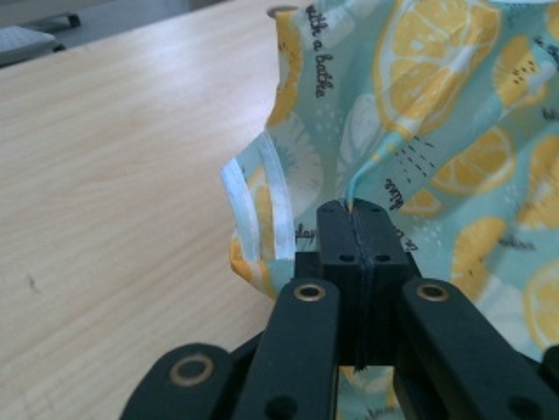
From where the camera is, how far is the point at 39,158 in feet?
1.059

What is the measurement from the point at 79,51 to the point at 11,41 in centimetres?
144.5

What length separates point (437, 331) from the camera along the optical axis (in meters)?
0.059

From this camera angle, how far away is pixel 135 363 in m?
0.204

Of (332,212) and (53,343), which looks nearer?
(332,212)

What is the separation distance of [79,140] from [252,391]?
1.118ft

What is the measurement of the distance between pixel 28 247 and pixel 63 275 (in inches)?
1.51

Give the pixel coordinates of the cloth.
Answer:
[479,132]

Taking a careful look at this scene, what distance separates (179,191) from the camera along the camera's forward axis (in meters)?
0.289

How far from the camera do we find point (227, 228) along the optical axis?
0.860ft

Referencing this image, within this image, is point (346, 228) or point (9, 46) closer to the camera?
point (346, 228)

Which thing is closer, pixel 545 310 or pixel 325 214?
pixel 325 214

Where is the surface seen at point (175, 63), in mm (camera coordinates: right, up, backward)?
(-112, 159, -422)

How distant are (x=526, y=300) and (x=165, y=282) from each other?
0.650 feet

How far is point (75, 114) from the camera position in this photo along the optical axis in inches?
14.31

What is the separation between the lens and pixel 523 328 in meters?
0.167

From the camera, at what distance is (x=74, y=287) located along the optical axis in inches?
9.35

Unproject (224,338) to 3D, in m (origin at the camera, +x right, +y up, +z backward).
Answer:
(-0.029, -0.070, -0.209)
